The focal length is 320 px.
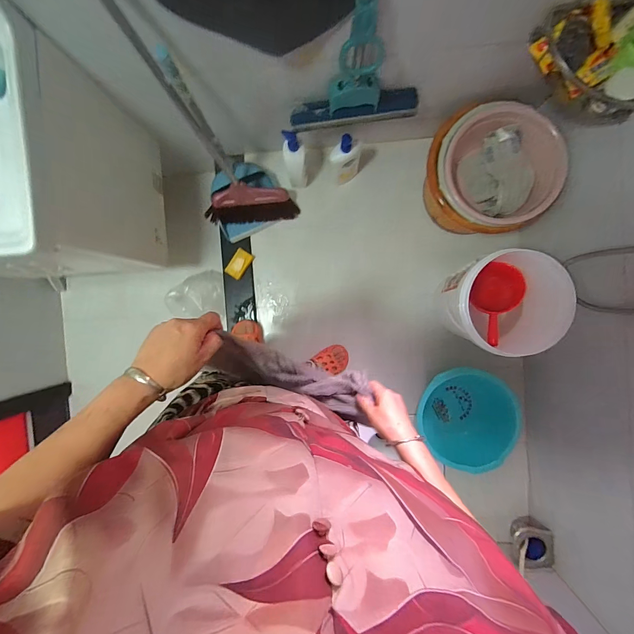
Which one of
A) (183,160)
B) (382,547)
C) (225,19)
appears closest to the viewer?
(382,547)

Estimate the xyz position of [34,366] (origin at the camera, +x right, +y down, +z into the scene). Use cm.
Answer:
(-113.7, 20.0, 128.1)

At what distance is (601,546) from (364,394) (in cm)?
100.3

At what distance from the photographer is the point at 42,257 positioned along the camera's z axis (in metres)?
0.91

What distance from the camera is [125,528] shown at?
166 mm

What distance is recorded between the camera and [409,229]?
3.908 ft

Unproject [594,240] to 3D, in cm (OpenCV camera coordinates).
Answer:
(76.1, -21.0, 87.2)

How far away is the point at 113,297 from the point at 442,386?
1.47 metres

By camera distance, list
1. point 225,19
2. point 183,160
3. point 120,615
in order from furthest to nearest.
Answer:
point 183,160
point 225,19
point 120,615

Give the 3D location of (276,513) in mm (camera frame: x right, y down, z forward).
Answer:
(-24, 113, 183)

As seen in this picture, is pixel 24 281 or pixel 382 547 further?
pixel 24 281

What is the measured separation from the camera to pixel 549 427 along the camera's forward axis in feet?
3.64

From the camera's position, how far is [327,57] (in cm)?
79.2

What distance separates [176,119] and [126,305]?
780mm

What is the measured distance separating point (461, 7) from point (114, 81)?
1000mm

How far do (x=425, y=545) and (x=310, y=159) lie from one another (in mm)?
1200

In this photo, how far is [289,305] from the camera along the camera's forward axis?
4.075 ft

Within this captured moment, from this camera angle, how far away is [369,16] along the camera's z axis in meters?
0.63

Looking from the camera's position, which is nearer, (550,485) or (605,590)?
(605,590)

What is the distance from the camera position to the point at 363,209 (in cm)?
120.1

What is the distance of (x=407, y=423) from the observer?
1.610ft

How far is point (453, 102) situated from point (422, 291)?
622mm

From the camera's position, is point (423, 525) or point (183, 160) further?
point (183, 160)
